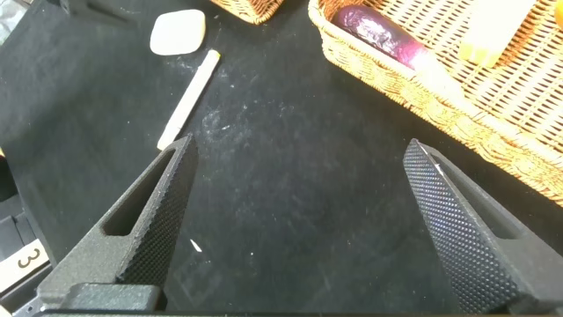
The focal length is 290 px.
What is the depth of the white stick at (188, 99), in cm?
40.0
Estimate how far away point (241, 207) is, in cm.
33.4
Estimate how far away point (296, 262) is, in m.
0.296
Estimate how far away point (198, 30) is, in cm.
42.0
